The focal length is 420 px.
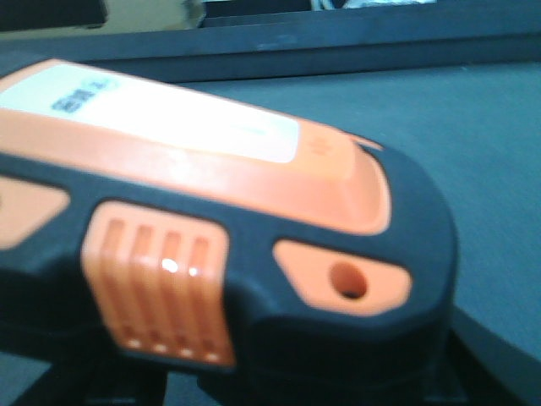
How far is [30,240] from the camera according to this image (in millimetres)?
55

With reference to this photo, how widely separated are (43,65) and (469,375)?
10.1 cm

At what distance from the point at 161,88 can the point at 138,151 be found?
0.089ft

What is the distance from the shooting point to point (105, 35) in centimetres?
60.6

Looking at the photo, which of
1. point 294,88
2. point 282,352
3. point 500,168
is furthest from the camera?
point 294,88

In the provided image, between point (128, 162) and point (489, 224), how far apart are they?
33.5 centimetres

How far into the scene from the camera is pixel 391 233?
0.07m

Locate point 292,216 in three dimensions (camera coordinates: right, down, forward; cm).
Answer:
(0.3, 0.4, 6.4)

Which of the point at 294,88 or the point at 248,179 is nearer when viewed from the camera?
the point at 248,179

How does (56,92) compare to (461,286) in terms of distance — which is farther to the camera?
(461,286)

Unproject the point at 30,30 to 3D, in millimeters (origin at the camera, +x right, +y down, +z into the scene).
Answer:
(-355, -235, 622)

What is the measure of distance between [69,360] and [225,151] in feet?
0.14

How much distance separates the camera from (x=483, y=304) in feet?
0.89

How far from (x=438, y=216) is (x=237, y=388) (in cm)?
4.4

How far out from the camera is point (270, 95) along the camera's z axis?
603mm

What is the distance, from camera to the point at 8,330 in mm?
62

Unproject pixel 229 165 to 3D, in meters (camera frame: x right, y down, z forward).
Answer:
(-0.007, -0.004, 0.069)

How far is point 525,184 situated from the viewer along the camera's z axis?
0.38 m

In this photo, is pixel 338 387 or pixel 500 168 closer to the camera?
pixel 338 387

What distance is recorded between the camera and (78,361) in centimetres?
7.2

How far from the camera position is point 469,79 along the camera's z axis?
602mm

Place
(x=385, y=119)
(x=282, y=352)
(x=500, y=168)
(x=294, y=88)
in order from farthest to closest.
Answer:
(x=294, y=88) → (x=385, y=119) → (x=500, y=168) → (x=282, y=352)

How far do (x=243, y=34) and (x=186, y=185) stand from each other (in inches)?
23.25
